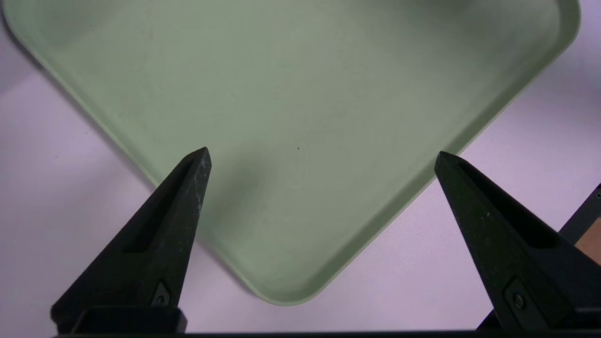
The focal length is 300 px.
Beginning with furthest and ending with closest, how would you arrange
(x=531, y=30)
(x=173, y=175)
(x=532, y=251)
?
1. (x=531, y=30)
2. (x=173, y=175)
3. (x=532, y=251)

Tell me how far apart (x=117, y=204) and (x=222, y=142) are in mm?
78

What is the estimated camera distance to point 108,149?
0.631 ft

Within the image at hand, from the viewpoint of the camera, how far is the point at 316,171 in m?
0.225

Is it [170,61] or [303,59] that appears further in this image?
[303,59]

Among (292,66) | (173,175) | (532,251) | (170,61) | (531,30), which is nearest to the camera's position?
(532,251)

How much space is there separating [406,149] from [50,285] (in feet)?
0.859

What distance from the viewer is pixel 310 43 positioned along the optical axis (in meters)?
0.224

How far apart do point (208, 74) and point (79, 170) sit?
0.335 feet

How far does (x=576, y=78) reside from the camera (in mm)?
293

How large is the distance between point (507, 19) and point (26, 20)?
364 millimetres

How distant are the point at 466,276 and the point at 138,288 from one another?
0.275m

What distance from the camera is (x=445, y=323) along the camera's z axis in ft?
0.843

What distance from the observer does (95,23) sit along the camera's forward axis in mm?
189

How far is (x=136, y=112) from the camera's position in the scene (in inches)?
7.67

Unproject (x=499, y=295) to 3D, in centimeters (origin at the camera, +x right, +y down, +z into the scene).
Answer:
(5.7, 3.5, 8.5)

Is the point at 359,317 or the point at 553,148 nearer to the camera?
the point at 359,317

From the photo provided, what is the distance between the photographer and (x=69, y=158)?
0.187 meters

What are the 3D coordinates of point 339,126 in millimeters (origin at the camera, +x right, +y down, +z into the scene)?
(30, -33, 230)

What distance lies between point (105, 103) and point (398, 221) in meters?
0.226

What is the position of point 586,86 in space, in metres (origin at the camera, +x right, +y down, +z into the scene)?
(0.283, -0.083, 0.296)

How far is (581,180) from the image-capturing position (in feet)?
0.971

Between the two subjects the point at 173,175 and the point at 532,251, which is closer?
the point at 532,251
